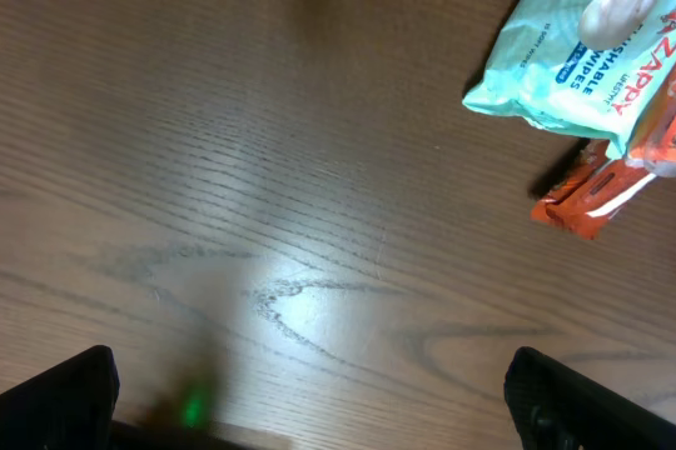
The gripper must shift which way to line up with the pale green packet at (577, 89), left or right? Right!
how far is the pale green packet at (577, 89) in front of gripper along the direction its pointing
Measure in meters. 0.126 m along the approach axis.
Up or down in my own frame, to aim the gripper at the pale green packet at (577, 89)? Go up.
